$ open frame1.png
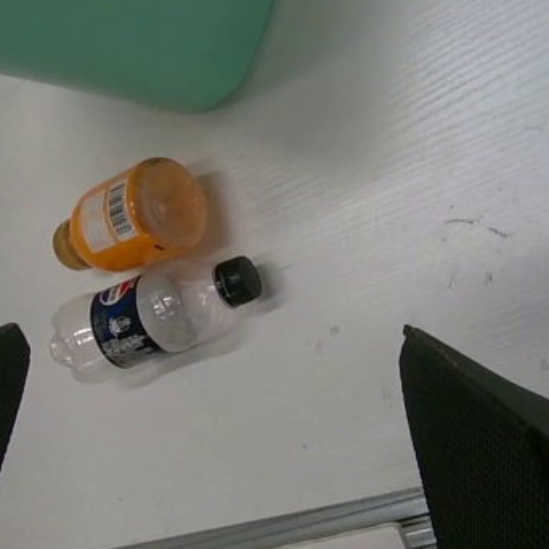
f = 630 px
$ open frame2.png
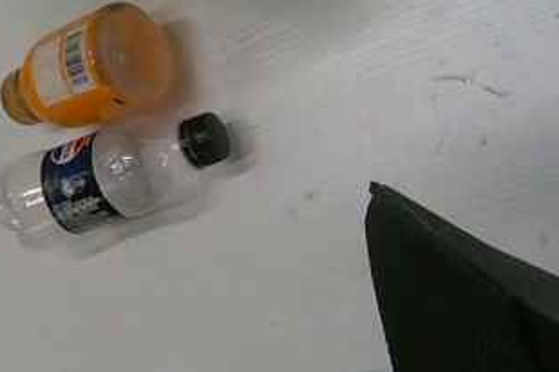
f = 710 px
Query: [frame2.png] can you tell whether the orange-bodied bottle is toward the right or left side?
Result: Left
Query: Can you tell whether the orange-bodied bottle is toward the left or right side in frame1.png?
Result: Left
